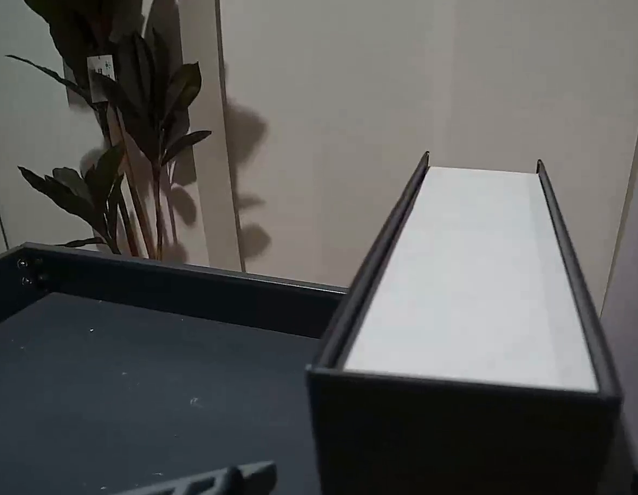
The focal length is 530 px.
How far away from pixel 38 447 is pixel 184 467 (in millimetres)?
120

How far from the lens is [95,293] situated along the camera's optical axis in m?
0.608

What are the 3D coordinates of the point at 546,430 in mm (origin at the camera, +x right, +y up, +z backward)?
(35, -28, -75)

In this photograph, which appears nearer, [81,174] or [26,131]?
[81,174]

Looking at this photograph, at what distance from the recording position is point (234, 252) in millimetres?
2016

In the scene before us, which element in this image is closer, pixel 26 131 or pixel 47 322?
pixel 47 322

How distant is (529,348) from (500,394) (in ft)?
0.042

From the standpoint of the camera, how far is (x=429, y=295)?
102 millimetres

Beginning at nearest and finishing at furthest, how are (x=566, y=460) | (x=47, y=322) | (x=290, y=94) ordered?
(x=566, y=460) < (x=47, y=322) < (x=290, y=94)

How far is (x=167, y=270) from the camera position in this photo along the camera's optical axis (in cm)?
54.7

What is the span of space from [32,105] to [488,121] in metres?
1.804

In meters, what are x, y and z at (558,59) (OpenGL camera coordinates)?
(0.559, 0.473, -1.229)

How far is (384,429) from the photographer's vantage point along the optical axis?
0.267ft

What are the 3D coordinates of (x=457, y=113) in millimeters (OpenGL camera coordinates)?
(347, 359, -1379)

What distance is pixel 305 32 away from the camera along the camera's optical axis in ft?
5.535

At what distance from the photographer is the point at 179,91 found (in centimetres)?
162.4

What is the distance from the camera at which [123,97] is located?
1.639m

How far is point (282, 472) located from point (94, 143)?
1.806 metres

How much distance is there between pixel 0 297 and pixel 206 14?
4.488 feet

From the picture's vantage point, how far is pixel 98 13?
1559 mm

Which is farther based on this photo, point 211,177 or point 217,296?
point 211,177

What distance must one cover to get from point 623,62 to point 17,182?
7.794ft

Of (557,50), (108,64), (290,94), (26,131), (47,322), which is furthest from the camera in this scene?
(26,131)
